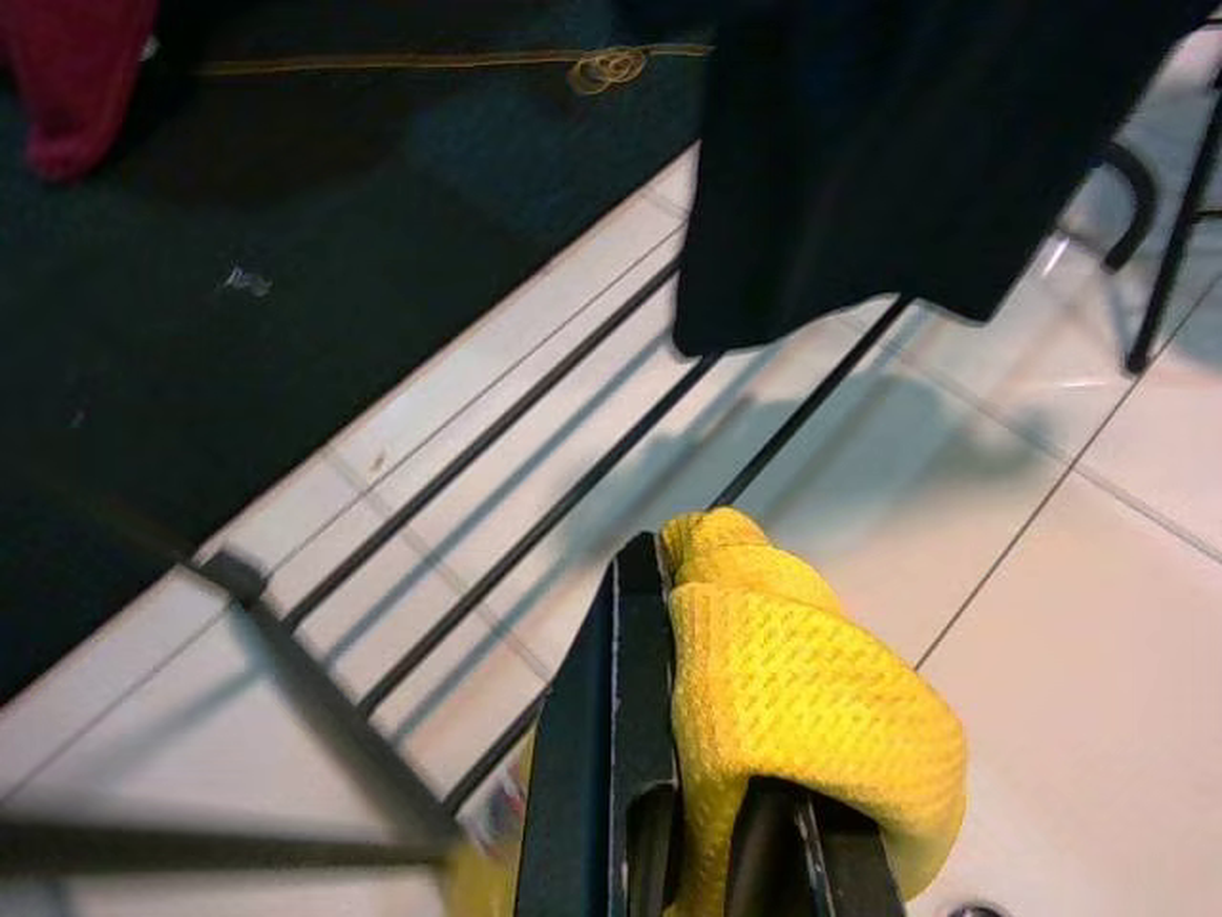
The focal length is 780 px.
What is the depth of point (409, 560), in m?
0.832
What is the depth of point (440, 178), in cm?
105.8
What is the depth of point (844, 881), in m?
0.060
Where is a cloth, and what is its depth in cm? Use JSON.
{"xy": [787, 692], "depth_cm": 6.4}
